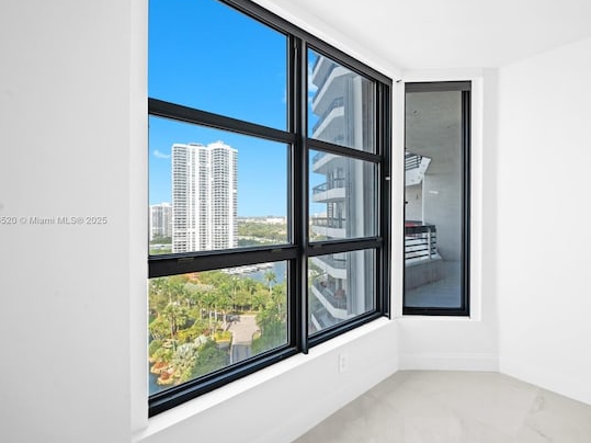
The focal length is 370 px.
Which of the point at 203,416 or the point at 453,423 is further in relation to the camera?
the point at 453,423

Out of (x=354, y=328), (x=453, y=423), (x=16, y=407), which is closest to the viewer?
(x=16, y=407)

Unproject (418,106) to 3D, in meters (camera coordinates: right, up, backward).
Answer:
(1.02, 0.95, -3.01)

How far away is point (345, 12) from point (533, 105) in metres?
1.56

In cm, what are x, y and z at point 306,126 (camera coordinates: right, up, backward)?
(7, 57, -221)

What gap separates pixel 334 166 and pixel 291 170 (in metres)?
0.48

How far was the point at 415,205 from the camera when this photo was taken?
3.07 metres

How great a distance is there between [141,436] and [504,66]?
3.23 m

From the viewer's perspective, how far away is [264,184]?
2.08 m

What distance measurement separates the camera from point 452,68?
9.29ft

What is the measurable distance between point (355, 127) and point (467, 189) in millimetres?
1072

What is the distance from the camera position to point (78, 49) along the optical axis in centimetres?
123

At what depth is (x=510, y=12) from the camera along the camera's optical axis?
201 centimetres

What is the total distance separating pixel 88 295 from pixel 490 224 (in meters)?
2.73

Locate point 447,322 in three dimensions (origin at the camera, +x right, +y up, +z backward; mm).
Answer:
(1220, -810, -2893)

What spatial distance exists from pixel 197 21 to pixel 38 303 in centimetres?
137

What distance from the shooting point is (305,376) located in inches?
82.3

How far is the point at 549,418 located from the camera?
2159 millimetres

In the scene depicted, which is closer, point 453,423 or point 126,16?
point 126,16

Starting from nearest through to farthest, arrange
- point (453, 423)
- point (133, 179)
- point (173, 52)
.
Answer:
point (133, 179), point (173, 52), point (453, 423)

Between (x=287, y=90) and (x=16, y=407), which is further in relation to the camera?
(x=287, y=90)

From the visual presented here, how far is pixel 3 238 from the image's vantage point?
112cm

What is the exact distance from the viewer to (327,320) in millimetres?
2516
